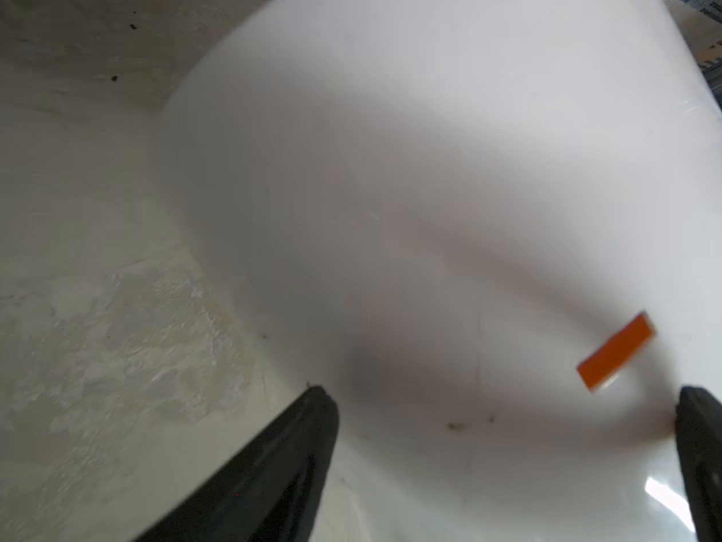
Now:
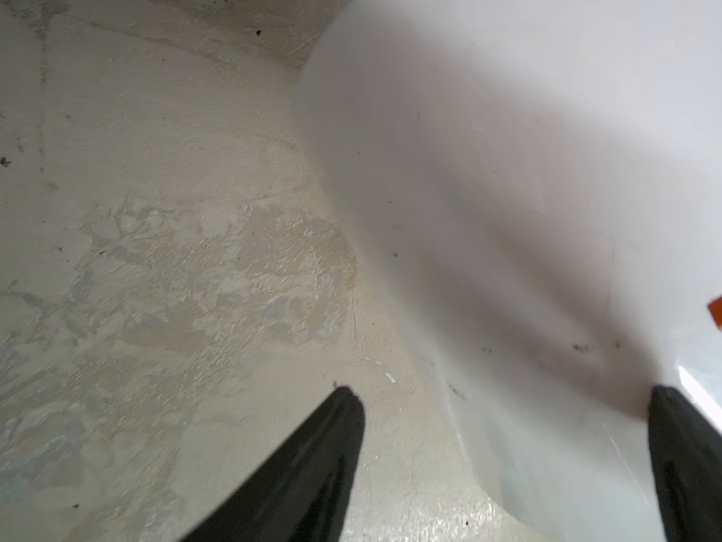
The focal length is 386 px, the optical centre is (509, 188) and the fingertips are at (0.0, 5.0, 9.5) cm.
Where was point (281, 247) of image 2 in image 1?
[163, 315]
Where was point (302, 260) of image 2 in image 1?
[192, 324]
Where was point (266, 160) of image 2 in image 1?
[136, 219]
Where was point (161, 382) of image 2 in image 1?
[10, 504]
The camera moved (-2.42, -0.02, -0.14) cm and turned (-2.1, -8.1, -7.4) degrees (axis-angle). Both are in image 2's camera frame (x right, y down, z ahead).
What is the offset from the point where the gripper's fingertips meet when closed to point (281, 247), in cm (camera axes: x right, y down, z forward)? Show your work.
Match in image 1: (163, 315)
Lens distortion: small
Without the rotation = (163, 315) rotated by (2.1, 8.1, 7.4) degrees = (243, 250)
Shift in x = 243 - 281 = -38 px
Pixels from centre = 243 - 509 = -266 px
Depth = (focal length × move right - pixels from centre × move ahead) / shift = (386 × (-2.42) - (-266) × (-0.14)) / (-38) = (-934.12 - 37.24) / (-38) = -971.36 / (-38) = 25.6 cm
Right of the camera ≈ -15.1 cm
Down from the camera ≈ 3.7 cm
Offset = (right, down, depth) - fingertips = (-15.1, 3.7, 25.6) - (0.0, 5.0, 9.5) = (-15.1, -1.3, 16.1) cm
Between the fingers? no
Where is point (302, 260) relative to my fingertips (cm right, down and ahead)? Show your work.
Match in image 1: (192, 324)
Lens distortion: small
Without the rotation = (192, 324) rotated by (2.1, 8.1, 7.4) degrees = (265, 262)
Shift in x = 265 - 302 = -37 px
Pixels from centre = 265 - 509 = -244 px
Depth = (focal length × move right - pixels from centre × move ahead) / shift = (386 × (-2.42) - (-244) × (-0.14)) / (-37) = (-934.12 - 34.16) / (-37) = -968.28 / (-37) = 26.2 cm
Right of the camera ≈ -14.0 cm
Down from the camera ≈ 4.6 cm
Offset = (right, down, depth) - fingertips = (-14.0, 4.6, 26.2) - (0.0, 5.0, 9.5) = (-14.0, -0.4, 16.7) cm
Between the fingers? no
